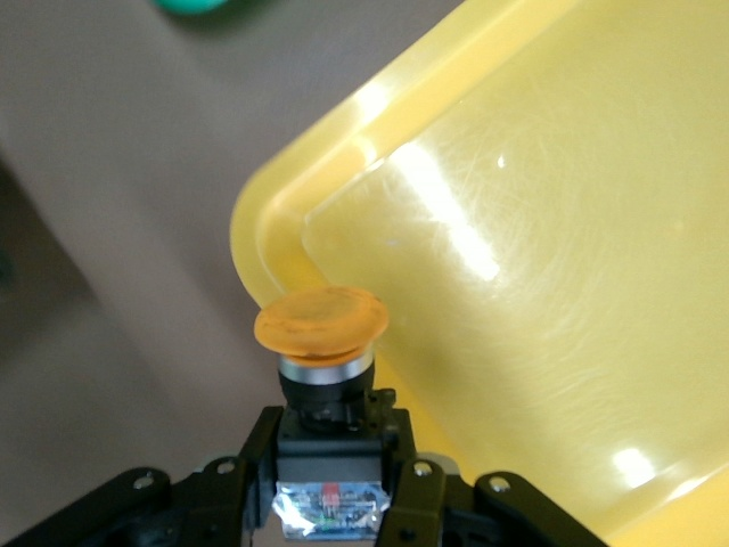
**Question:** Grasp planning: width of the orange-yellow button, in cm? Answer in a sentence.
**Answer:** The real-world width of the orange-yellow button is close to 4.0 cm.

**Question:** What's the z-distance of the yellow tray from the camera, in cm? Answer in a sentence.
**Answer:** The z-distance from the camera to the yellow tray is 20.2 cm.

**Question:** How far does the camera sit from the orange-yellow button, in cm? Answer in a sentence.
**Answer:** The orange-yellow button sits 12.8 cm from the camera.

